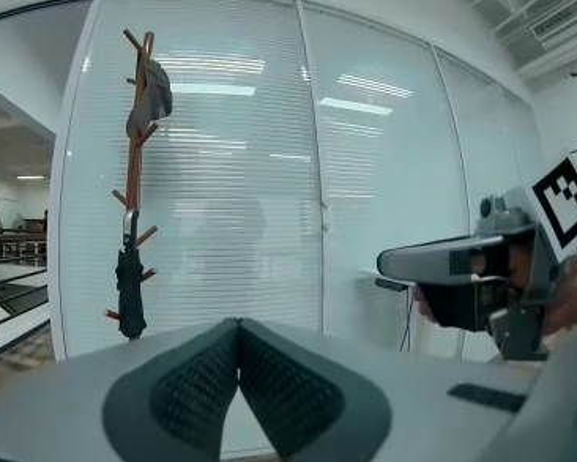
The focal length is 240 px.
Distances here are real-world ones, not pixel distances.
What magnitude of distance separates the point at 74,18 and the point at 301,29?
1.35 metres

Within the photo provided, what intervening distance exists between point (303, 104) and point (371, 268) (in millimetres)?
776

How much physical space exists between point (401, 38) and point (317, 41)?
28.12 inches

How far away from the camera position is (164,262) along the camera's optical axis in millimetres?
779

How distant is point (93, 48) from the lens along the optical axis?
0.63 m

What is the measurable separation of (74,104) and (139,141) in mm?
530

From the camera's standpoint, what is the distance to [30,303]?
1.47m

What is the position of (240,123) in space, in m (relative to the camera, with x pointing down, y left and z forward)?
(-0.428, 0.181, 0.872)

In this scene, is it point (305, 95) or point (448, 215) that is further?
point (448, 215)

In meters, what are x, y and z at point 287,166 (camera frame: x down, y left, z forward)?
(-0.258, -0.002, 0.937)

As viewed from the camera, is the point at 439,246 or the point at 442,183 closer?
the point at 439,246

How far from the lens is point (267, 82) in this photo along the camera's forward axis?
913 mm

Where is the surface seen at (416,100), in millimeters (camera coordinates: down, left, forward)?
(-731, -787, 1244)

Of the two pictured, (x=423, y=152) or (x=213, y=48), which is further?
(x=423, y=152)

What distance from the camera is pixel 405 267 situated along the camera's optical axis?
0.686 ft

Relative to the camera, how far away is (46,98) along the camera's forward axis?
1351 millimetres

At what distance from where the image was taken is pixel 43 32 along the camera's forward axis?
0.69 meters

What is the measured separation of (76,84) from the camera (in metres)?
0.61

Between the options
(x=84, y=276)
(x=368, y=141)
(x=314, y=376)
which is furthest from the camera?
(x=368, y=141)

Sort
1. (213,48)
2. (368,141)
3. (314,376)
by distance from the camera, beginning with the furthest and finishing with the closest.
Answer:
(368,141), (213,48), (314,376)

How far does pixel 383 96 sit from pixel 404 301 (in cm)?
103.7

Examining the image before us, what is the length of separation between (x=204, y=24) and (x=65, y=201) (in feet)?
3.30

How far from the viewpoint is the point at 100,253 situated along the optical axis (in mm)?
690
